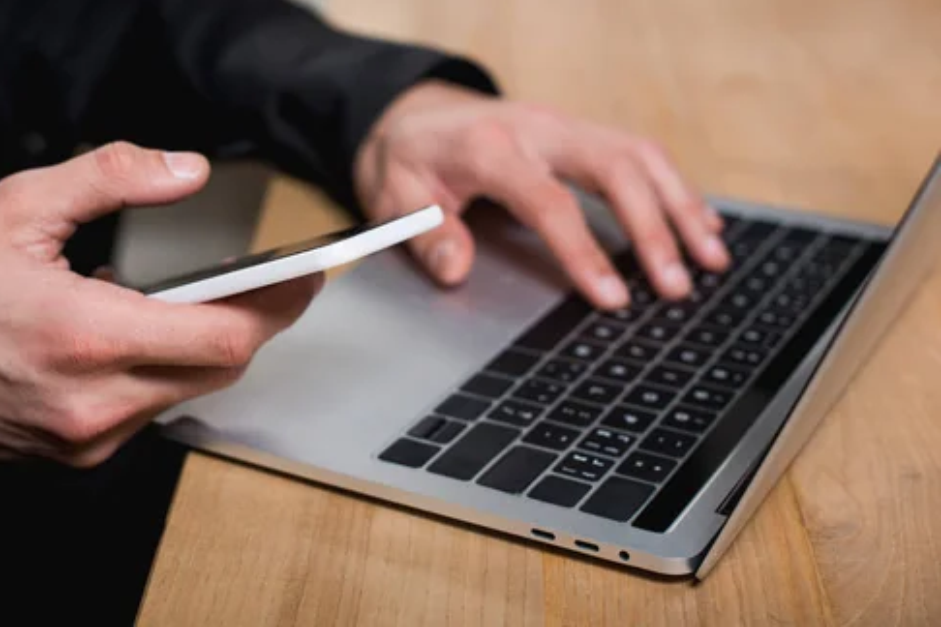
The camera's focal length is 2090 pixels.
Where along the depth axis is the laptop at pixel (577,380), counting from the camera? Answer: The camera sees the laptop at pixel (577,380) at a depth of 75.4 cm.
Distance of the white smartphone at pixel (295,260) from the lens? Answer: By my estimate, the white smartphone at pixel (295,260) is 65.2 cm from the camera.
